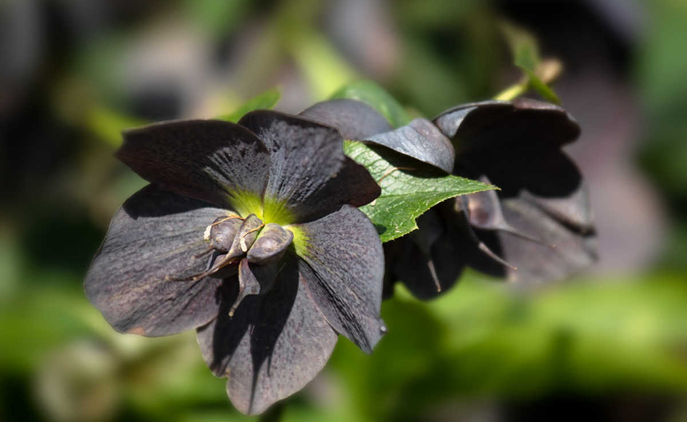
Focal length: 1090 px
Q: Quick one: is the dark petal at pixel (268, 343) under 0.5 inches wide?
A: no
Q: The length of the dark flower cluster at pixel (308, 230) is what? In inches, please.
A: ~4.0 inches
Q: depth from camera for the small green leaflet at pixel (405, 187)
In inches, please.
A: ~8.3 inches
Q: The dark flower cluster at pixel (308, 230) is how far from the small green leaflet at pixel (405, 187)? In inches, please.
A: ~0.8 inches
